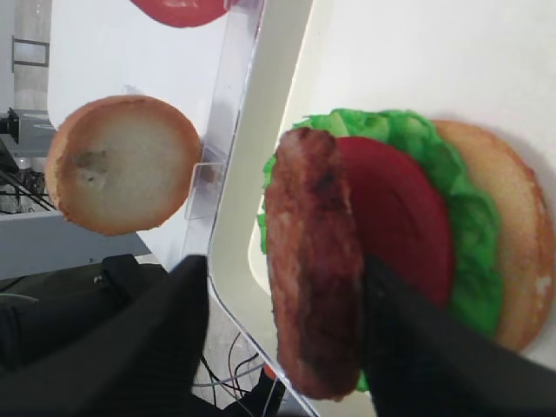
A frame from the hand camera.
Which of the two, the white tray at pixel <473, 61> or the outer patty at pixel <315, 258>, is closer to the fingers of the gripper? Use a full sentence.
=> In the comparison of the white tray and the outer patty at pixel <315, 258>, the gripper's nearest is the outer patty.
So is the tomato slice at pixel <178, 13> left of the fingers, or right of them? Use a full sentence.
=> To line up with the tomato slice at pixel <178, 13>, the gripper must shift left.
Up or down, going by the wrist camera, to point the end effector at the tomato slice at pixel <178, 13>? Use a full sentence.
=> To aim directly at the tomato slice at pixel <178, 13>, the end effector must shift, in its own camera frame, up.
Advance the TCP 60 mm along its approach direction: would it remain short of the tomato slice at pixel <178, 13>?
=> yes
